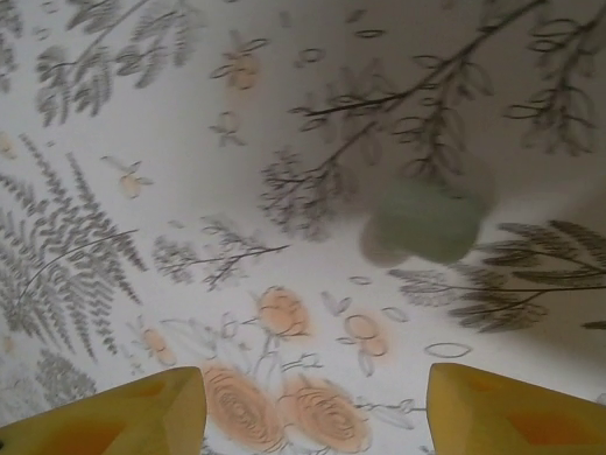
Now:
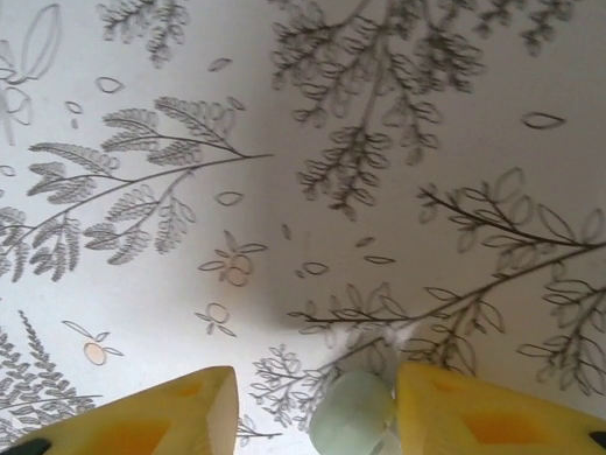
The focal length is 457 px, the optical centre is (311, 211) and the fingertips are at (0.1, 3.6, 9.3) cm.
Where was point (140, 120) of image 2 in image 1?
out of view
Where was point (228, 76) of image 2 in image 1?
out of view
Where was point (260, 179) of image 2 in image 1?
out of view
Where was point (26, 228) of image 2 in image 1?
[68, 65]
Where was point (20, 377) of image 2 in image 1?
[72, 222]
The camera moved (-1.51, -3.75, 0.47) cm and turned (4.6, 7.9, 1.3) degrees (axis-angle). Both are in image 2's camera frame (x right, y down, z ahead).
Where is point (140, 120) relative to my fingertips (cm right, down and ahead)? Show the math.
Same point in image 1: out of view, so can't triangulate
Depth by eye: about 10.0 cm
Right of the camera = (x - centre x) * depth / focal length = (140 - 311) * 10.0 / 457 = -3.7 cm
Down from the camera = (y - centre y) * depth / focal length = (120 - 211) * 10.0 / 457 = -2.0 cm
Offset = (right, down, depth) - fingertips = (-3.7, -2.0, 10.0) - (0.1, 3.6, 9.3) = (-3.8, -5.6, 0.7) cm
Is that point where the fingertips would close? no
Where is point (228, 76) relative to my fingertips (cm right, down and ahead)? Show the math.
Same point in image 1: out of view, so can't triangulate
Depth by eye: about 8.8 cm
Right of the camera = (x - centre x) * depth / focal length = (228 - 311) * 8.8 / 457 = -1.6 cm
Down from the camera = (y - centre y) * depth / focal length = (76 - 211) * 8.8 / 457 = -2.6 cm
Offset = (right, down, depth) - fingertips = (-1.6, -2.6, 8.8) - (0.1, 3.6, 9.3) = (-1.7, -6.2, -0.5) cm
Is that point where the fingertips would close? no
